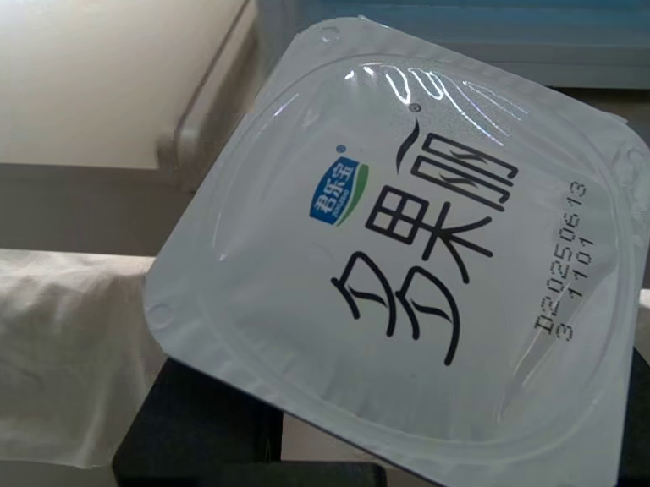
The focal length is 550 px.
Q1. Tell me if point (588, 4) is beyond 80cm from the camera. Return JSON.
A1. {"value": false}

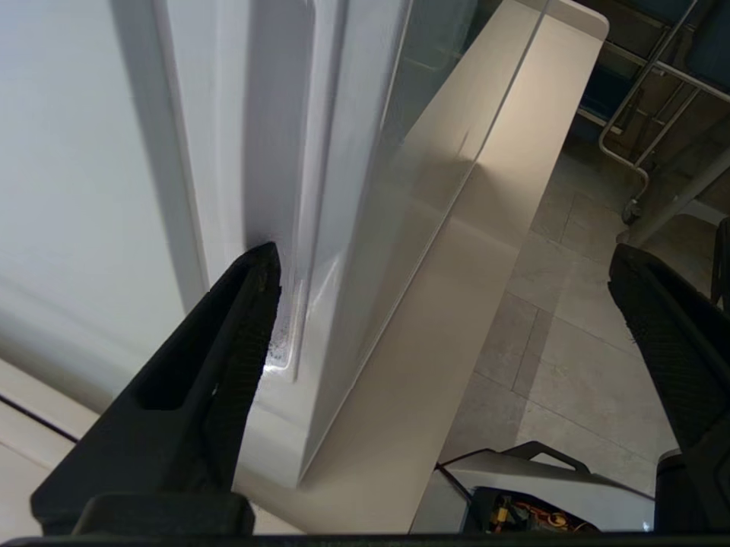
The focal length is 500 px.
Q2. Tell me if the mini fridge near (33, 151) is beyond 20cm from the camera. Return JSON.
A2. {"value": false}

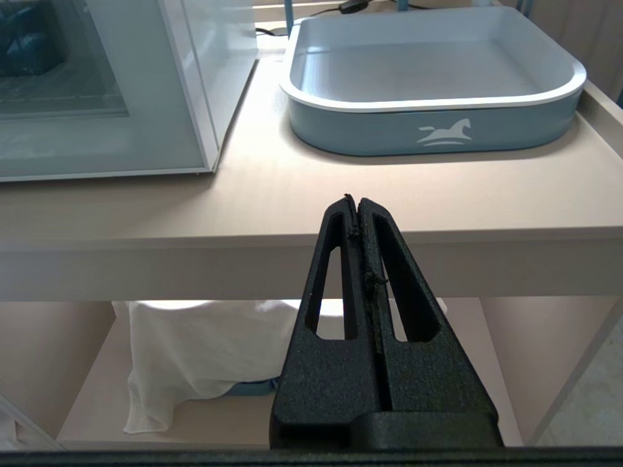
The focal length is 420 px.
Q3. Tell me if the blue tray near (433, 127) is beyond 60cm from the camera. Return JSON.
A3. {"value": false}

